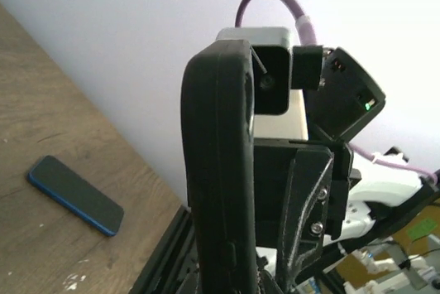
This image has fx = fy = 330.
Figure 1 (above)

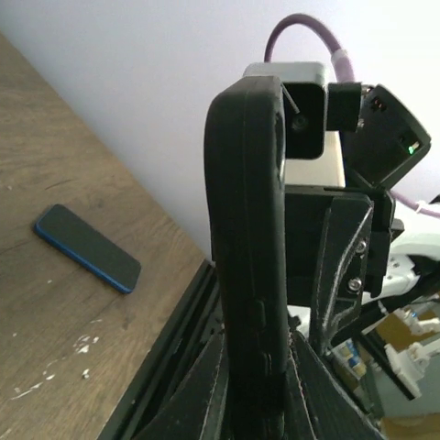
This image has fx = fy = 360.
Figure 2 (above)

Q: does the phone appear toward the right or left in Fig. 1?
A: left
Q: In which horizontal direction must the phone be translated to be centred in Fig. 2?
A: right
